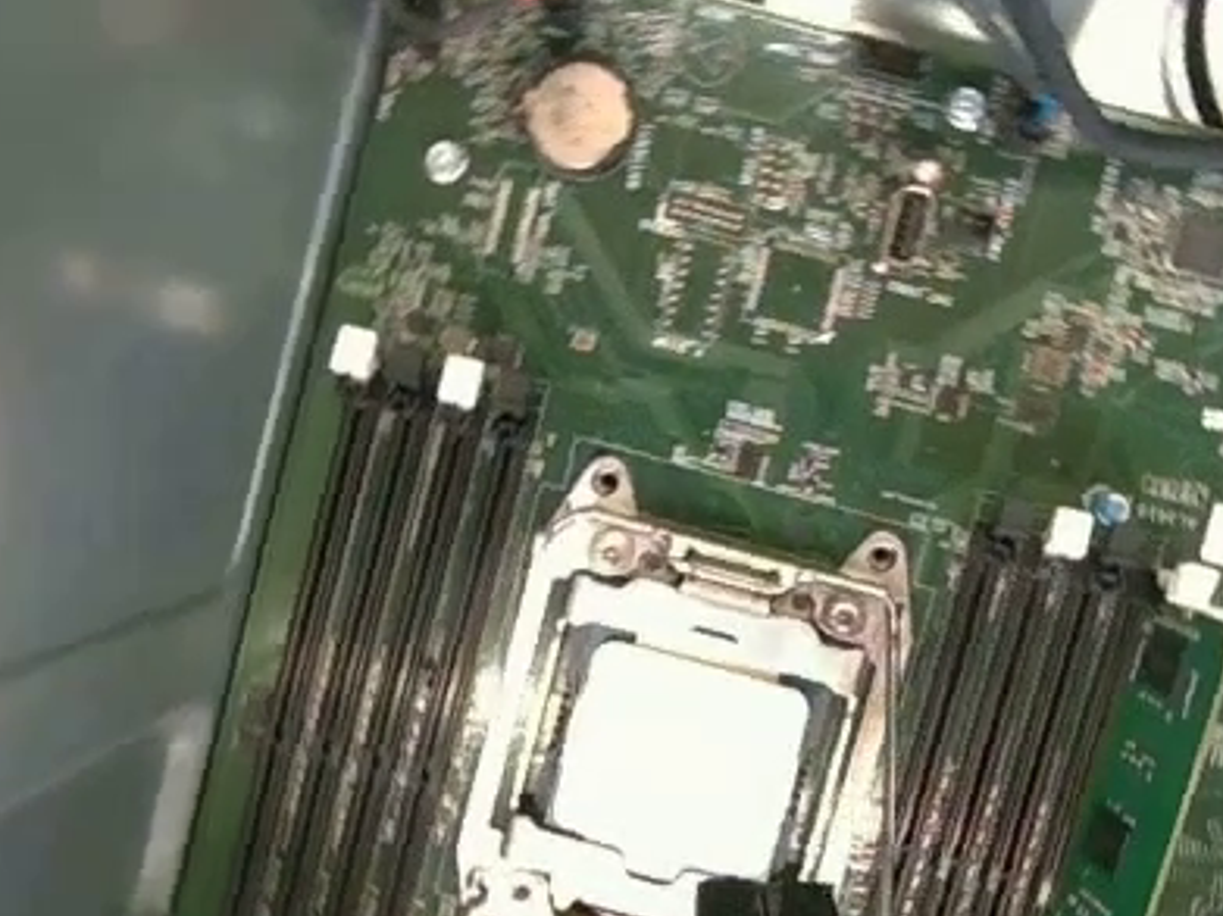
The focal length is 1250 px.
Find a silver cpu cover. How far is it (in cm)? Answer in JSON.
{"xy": [689, 695], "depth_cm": 23.7}
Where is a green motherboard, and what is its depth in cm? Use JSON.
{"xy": [1196, 473], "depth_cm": 24.1}
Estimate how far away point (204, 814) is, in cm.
24.9
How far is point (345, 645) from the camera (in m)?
0.243
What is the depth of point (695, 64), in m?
0.240
